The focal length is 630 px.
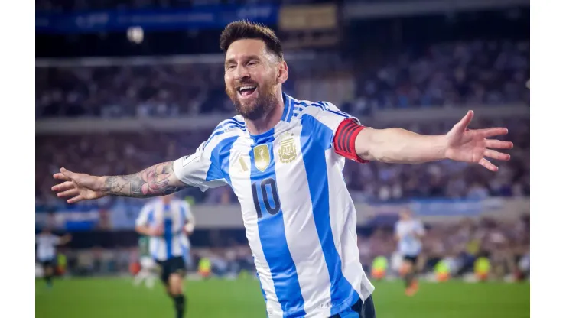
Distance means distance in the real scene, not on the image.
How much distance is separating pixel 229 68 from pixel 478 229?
6.41m

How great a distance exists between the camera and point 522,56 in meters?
8.02

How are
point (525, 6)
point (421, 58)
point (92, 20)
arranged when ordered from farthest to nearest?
1. point (421, 58)
2. point (92, 20)
3. point (525, 6)

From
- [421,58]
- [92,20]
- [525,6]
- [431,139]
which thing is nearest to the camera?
[431,139]

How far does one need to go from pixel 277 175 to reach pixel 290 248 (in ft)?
1.14

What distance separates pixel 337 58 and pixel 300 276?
6.04 m

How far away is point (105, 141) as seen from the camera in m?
10.7

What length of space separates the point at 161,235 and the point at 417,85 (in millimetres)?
5013

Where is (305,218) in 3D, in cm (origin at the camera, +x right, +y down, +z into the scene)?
(10, 27, 293)

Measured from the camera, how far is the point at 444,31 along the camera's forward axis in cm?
873

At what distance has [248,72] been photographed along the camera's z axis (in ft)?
10.2

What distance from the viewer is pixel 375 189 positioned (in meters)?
9.93

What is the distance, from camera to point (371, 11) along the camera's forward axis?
823 cm

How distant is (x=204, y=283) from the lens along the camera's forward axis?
33.8ft

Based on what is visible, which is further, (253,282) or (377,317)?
(253,282)

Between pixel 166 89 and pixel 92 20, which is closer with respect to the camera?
pixel 92 20

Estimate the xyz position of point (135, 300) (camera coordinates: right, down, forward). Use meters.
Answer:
(-2.08, 2.00, 8.94)

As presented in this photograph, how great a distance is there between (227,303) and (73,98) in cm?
384

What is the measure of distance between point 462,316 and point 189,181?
200 inches

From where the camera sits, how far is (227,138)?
3229mm

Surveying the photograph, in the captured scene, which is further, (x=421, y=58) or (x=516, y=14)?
(x=421, y=58)

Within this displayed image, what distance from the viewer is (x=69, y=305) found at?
7.94 metres

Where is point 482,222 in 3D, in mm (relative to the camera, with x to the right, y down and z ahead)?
(2702, 866, 8594)
